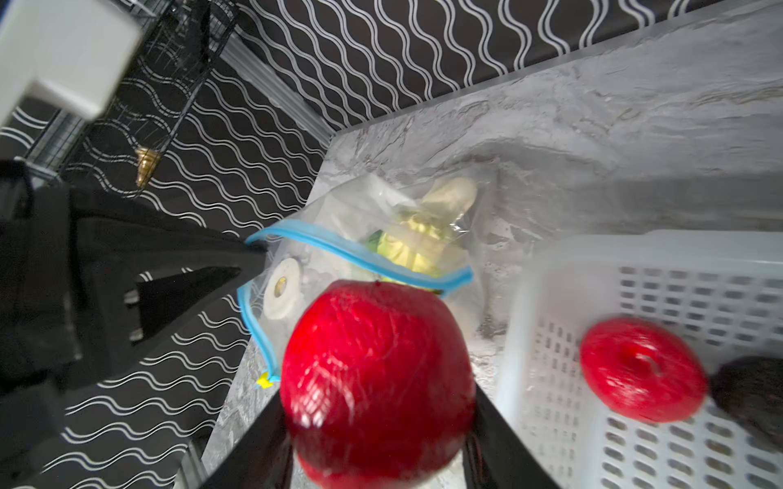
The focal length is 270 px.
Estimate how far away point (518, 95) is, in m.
0.38
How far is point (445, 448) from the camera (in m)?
0.07
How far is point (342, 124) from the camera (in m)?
0.71
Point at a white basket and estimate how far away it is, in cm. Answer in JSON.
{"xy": [697, 280], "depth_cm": 14.7}
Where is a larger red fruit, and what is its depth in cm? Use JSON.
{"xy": [379, 386], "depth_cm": 6.4}
